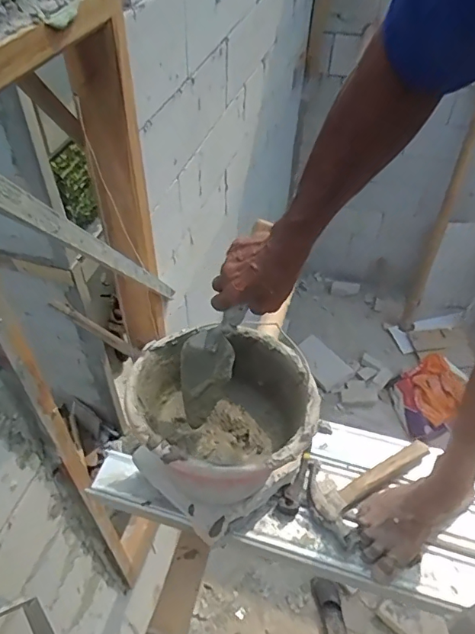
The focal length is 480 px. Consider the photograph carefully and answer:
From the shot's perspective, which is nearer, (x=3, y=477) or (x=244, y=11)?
(x=3, y=477)

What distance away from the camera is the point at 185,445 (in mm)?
666

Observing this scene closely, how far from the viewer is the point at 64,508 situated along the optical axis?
102.0 centimetres

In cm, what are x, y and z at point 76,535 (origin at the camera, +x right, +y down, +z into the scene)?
(-39.3, 53.0, 113.3)

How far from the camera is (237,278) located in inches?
21.66

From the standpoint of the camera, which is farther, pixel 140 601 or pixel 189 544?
pixel 140 601

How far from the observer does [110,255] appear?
0.78 meters

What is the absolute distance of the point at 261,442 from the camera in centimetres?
66.6

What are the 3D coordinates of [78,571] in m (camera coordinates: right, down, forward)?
(-0.414, 0.656, 1.204)

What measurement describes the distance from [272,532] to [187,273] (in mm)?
920

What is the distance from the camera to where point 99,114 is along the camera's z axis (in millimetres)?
823

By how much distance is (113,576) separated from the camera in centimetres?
149.2

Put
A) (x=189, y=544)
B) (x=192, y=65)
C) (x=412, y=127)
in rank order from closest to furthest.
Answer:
1. (x=412, y=127)
2. (x=189, y=544)
3. (x=192, y=65)

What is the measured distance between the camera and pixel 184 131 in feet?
3.96

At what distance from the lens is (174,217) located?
4.277ft

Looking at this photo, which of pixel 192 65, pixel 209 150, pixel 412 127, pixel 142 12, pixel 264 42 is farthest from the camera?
pixel 264 42

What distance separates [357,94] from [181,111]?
80.9 centimetres

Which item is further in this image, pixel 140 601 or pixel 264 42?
pixel 140 601

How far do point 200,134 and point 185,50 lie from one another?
263 mm

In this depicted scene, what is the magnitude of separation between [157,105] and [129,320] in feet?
1.89

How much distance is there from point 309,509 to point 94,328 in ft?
2.52

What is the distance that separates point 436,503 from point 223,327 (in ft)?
1.36

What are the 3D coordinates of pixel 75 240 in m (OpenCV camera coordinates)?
(-0.223, -0.104, 0.641)
